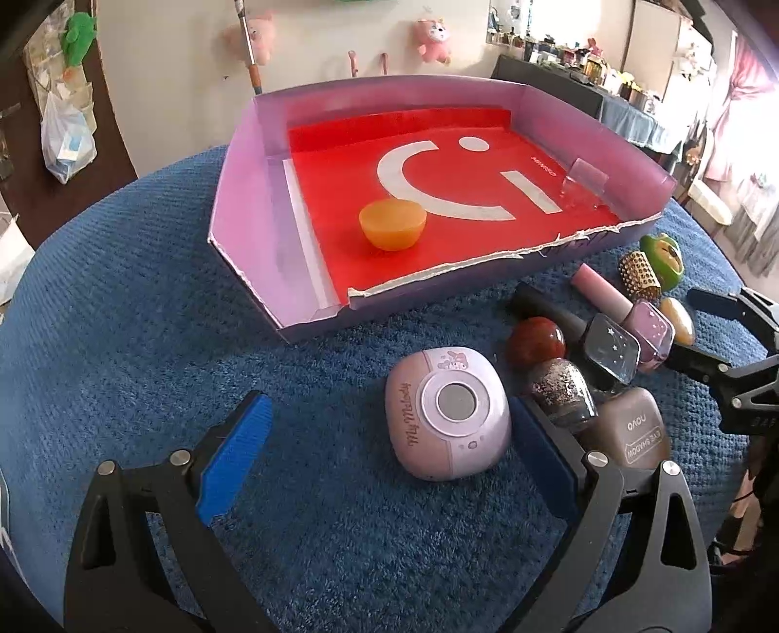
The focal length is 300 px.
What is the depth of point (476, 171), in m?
0.235
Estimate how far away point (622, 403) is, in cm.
9.9
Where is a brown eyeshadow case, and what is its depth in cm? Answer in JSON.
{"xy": [631, 429], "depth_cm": 9.1}
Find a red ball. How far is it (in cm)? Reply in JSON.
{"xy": [536, 338], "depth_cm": 11.6}
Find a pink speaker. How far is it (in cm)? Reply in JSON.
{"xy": [448, 412], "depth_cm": 9.6}
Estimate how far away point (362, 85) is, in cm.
22.4
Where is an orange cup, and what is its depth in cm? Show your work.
Location: (392, 226)
Endpoints: (358, 218), (423, 231)
Size in pixels = sqrt((423 - 358)^2 + (231 - 218)^2) = 66 px
True size ≈ 3.6 cm
Depth = focal length * true size / size in pixels = 300 * 3.6 / 66 = 16.4 cm
